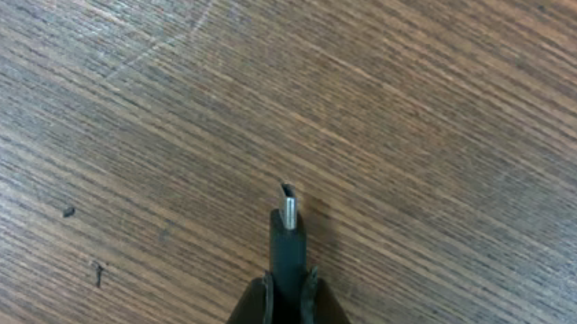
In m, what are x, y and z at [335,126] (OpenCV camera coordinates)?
(0.011, -0.008, 0.100)

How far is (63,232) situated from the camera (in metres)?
0.107

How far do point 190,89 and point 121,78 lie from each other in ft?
0.052

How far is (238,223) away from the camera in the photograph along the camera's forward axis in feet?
0.342

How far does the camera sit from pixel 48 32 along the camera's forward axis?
0.099 metres

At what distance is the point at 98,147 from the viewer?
4.04 inches

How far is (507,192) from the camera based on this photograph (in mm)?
101

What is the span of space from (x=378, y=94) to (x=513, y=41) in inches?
1.24

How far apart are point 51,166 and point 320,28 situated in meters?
0.070

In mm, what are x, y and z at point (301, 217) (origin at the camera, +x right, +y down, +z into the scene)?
(3, 12, 101)

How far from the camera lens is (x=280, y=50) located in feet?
0.319

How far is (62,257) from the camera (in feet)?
0.354

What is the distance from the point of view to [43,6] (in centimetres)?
9.8

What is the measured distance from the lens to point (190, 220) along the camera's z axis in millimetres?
105

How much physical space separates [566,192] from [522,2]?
4.4cm

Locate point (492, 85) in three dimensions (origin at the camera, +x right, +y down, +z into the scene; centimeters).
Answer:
(4.5, -1.7, 9.7)

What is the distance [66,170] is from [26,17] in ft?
0.118

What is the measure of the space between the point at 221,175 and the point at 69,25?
0.048m
